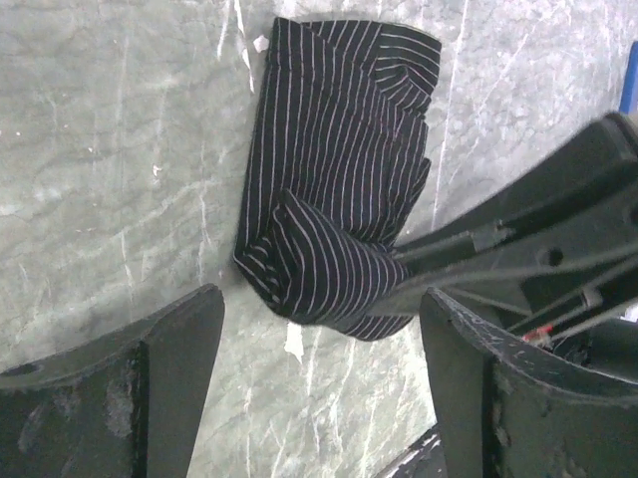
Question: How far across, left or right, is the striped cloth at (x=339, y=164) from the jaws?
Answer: It comes to 0.7 cm right.

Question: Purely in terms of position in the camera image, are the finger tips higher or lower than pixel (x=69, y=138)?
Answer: The finger tips are lower in the camera image.

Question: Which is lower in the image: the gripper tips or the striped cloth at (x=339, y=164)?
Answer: In the image, the gripper tips appear lower than the striped cloth at (x=339, y=164).

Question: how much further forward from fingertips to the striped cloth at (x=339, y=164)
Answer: 8.2 cm forward.

